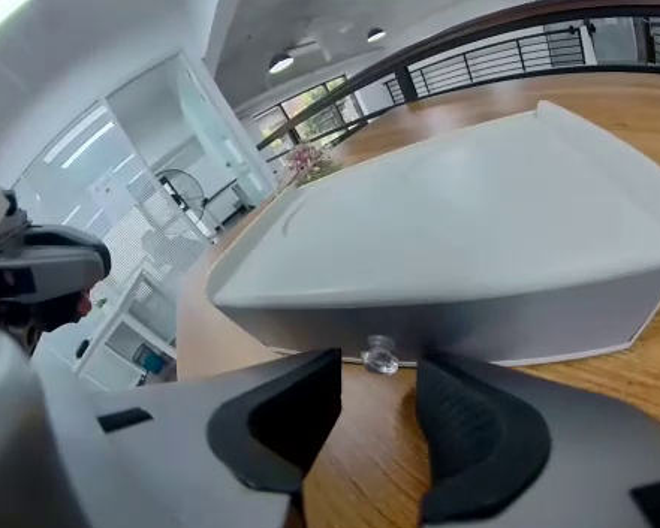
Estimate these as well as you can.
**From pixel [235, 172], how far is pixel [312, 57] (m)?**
~3.42 m

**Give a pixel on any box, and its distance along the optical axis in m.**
[472, 226], 0.07 m

